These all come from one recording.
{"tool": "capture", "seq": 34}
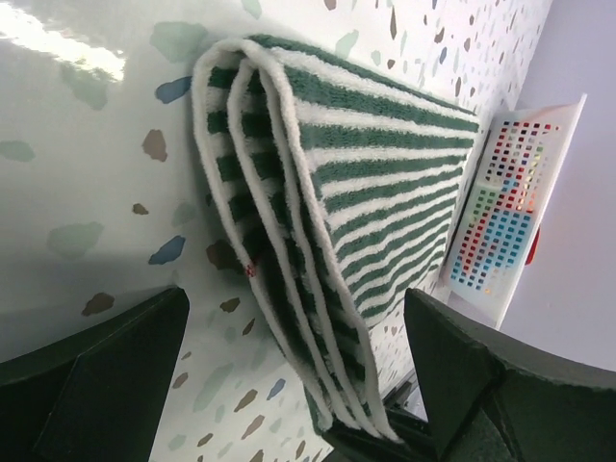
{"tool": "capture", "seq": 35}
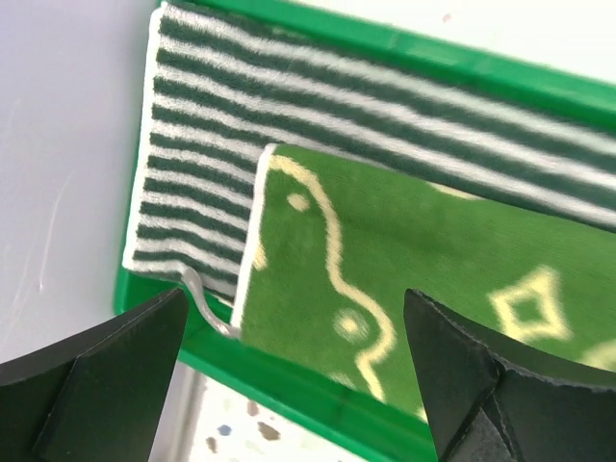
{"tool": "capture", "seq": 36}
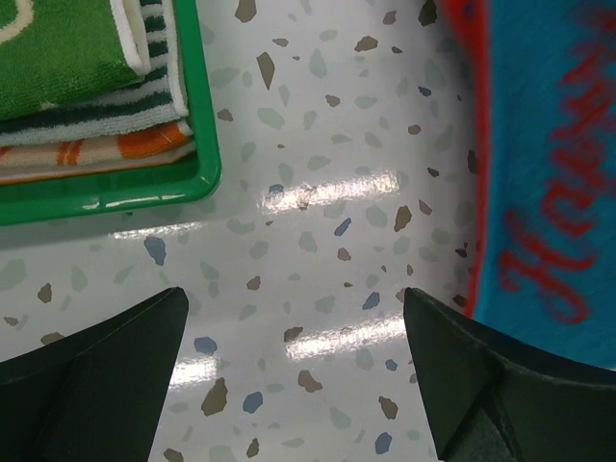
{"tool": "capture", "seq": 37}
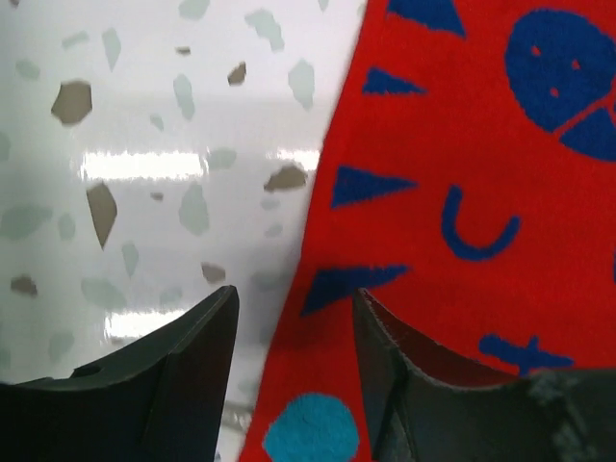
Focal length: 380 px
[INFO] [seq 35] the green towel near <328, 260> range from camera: 8.6 inches
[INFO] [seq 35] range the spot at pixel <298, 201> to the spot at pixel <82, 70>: 5.3 inches
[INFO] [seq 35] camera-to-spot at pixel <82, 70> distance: 7.8 inches
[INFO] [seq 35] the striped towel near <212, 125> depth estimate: 9.4 inches
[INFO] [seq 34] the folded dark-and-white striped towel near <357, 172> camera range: 7.9 inches
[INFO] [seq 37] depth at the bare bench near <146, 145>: 6.1 inches
